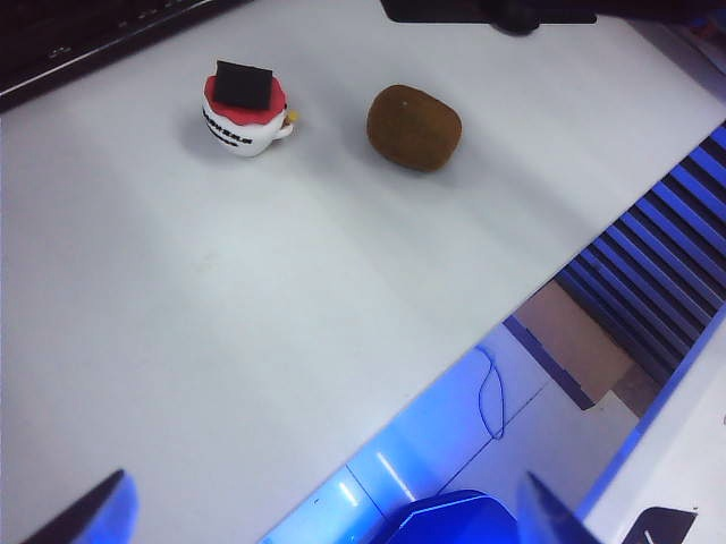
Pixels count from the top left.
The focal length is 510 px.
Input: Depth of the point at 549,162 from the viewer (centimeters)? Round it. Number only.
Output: 45
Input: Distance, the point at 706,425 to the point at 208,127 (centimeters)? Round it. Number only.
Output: 41
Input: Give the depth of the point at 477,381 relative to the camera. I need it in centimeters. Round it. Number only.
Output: 122
